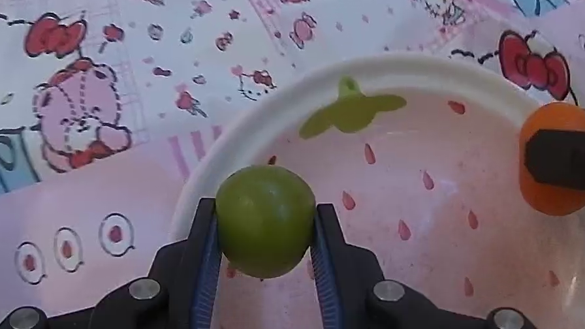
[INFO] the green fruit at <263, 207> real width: 2.6 cm.
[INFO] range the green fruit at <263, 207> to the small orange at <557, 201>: 10.9 cm.
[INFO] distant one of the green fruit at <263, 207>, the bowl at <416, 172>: The bowl.
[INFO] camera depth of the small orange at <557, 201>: 11.7 cm.
